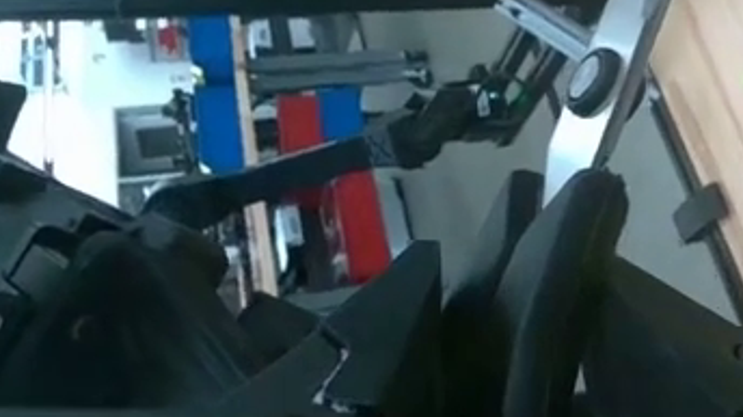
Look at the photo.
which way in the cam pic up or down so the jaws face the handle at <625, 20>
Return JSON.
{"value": "up"}

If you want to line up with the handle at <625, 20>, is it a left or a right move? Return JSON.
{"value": "right"}

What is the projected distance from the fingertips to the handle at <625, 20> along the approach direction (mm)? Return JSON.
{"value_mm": 18}

